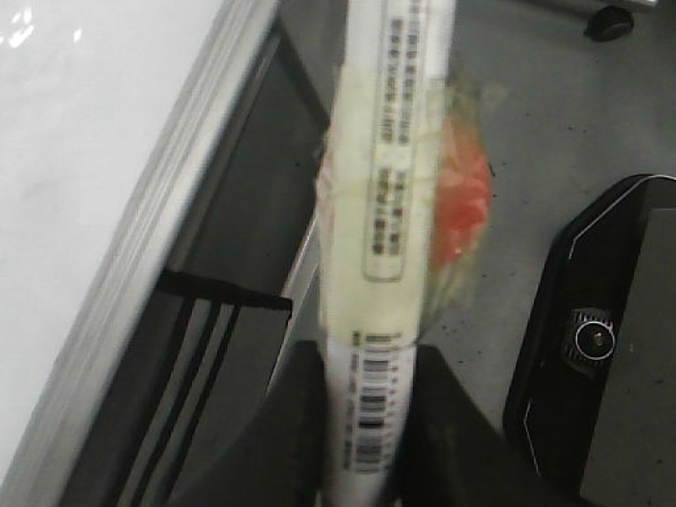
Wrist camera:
Operator: Find the real distance, not the image one, between the point at (422, 432) and the point at (597, 380). Report lengths in m. Use a full sentence.
Robot: The real-world distance between the point at (422, 432) and the point at (597, 380) is approximately 0.800 m.
Operator: From the camera, how far is the point at (497, 155), in m? Use a full sentence.
Robot: The point at (497, 155) is at a depth of 1.041 m.
Operator: How far is the point at (187, 361) from me, looking through this camera, in m? Use a full sentence.
Robot: Relative to the camera, the point at (187, 361) sits at a depth of 0.403 m.
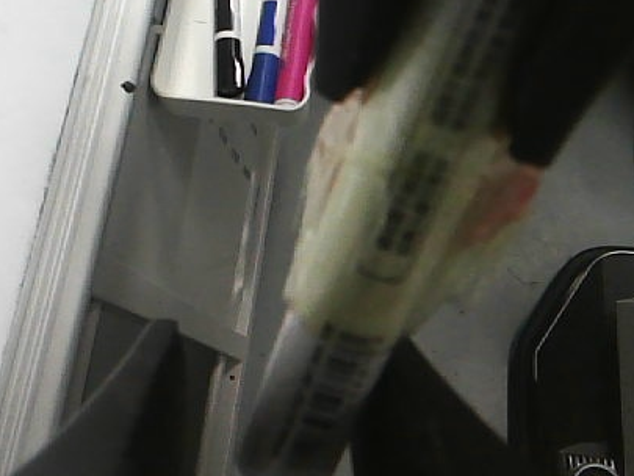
Operator: Find the real distance, not the image one, between the point at (554, 30) and the point at (392, 309). Report lengths in m. Use a full sentence.
Robot: The real-world distance between the point at (554, 30) and the point at (392, 309) is approximately 0.037 m.
Operator: From the camera, how far is the point at (104, 66), in m? Use a full sentence.
Robot: The point at (104, 66) is at a depth of 0.243 m.
Operator: How far is the point at (116, 304) from me, looking through this camera, in m? Use a full sentence.
Robot: Relative to the camera, the point at (116, 304) sits at a depth of 0.363 m.
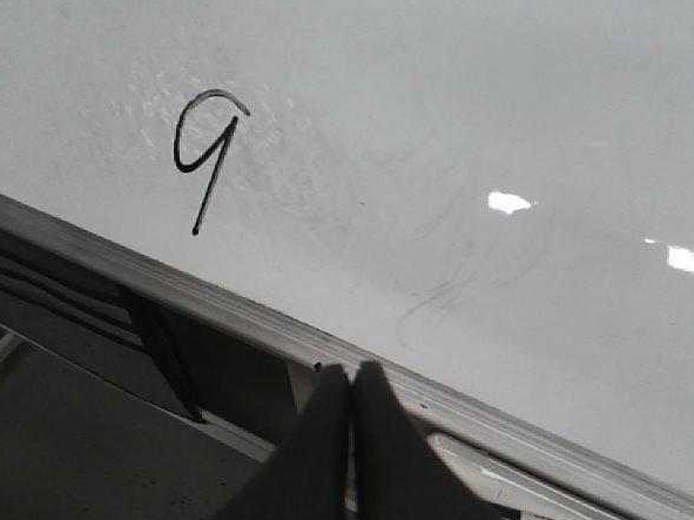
Operator: Find the real distance, not the image one, between the point at (539, 210) and the point at (392, 206). Report lengths in m. Use a full sentence.
Robot: The real-world distance between the point at (539, 210) and the point at (392, 206) is approximately 0.065 m.
Operator: From the camera, how far is the point at (457, 203), in m? Use a full sentence.
Robot: The point at (457, 203) is at a depth of 0.255 m.
Operator: How far is the point at (309, 241) from me, looking through this camera, in m? Use a full sentence.
Robot: Relative to the camera, the point at (309, 241) sits at a depth of 0.284 m.
